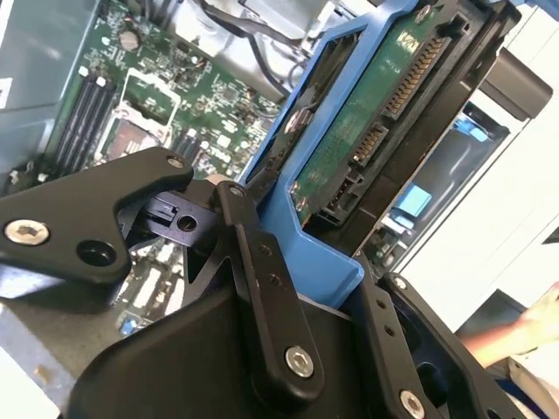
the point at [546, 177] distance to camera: 20.7 inches
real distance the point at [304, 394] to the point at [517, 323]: 39.9 inches
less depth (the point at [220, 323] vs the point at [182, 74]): the point at [220, 323]
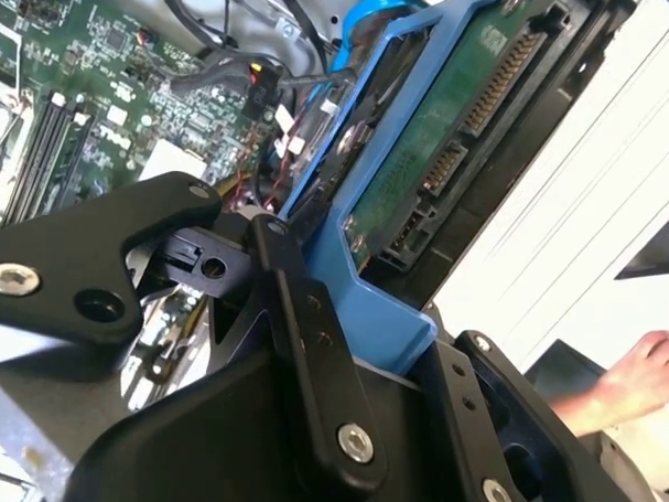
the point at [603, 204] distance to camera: 18.7 inches
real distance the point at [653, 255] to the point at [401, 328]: 22.8 inches
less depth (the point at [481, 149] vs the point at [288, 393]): the point at [288, 393]
